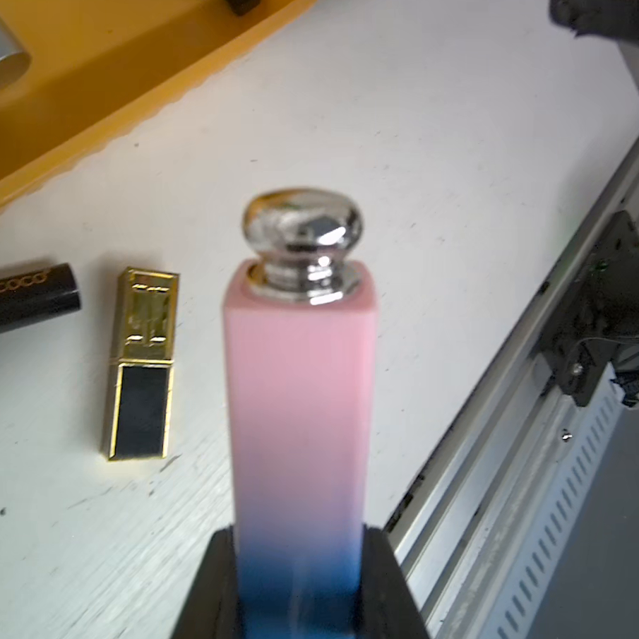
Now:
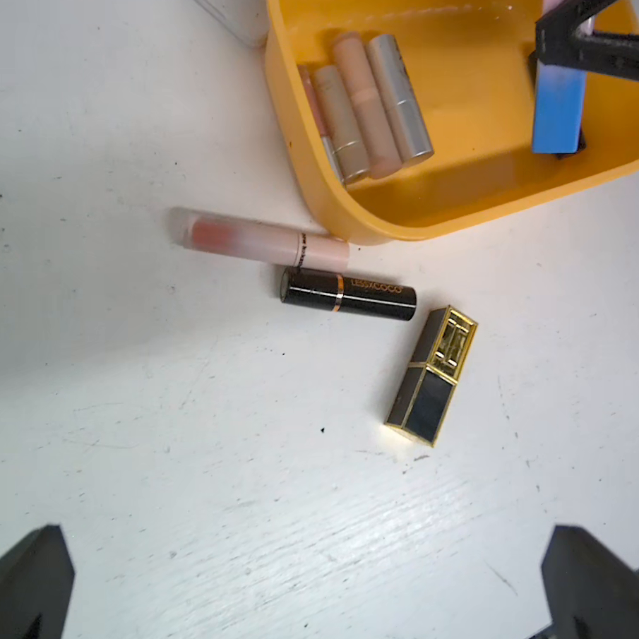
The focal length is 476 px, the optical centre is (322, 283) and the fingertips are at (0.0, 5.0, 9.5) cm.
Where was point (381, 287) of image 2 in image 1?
[9, 286]
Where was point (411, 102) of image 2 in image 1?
out of view
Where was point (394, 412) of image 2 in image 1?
[105, 435]
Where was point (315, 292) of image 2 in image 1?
out of view
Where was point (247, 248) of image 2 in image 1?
out of view
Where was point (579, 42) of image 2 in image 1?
out of view
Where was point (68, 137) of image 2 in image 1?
out of view
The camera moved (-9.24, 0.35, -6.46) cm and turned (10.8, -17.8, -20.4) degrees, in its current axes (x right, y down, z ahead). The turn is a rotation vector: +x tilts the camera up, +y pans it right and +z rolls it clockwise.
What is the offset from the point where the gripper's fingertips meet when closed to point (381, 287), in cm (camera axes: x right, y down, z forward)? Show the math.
Same point in image 1: (9, 286)
Lens distortion: small
Corrected for the turn = (9, 286) rotated by (-10.8, 17.8, 20.4) degrees = (188, 297)
Disparity in x = 188 - 381 = -193 px
Pixels from centre = 188 - 322 = -134 px
Depth = (focal length * move right - pixels from centre * move ahead) / disparity = (476 * (-9.24) - (-134) * (-6.46)) / (-193) = (-4398.24 - 865.64) / (-193) = -5263.88 / (-193) = 27.3 cm
Right of the camera = (x - centre x) * depth / focal length = (381 - 322) * 27.3 / 476 = 3.4 cm
Down from the camera = (y - centre y) * depth / focal length = (287 - 283) * 27.3 / 476 = 0.2 cm
From the fingertips = (right, down, depth) - fingertips = (3.4, 0.2, 27.3) - (0.0, 5.0, 9.5) = (3.4, -4.8, 17.8) cm
Would the fingertips close on that exact spot? no
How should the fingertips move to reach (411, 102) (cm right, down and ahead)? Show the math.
Same point in image 1: out of view, so can't triangulate
Estimated depth: about 29.1 cm
Right of the camera: about 5.5 cm
Down from the camera: about -10.4 cm
From the fingertips = (right, down, depth) - fingertips = (5.5, -10.4, 29.1) - (0.0, 5.0, 9.5) = (5.5, -15.4, 19.6) cm
Would the fingertips close on that exact spot? no
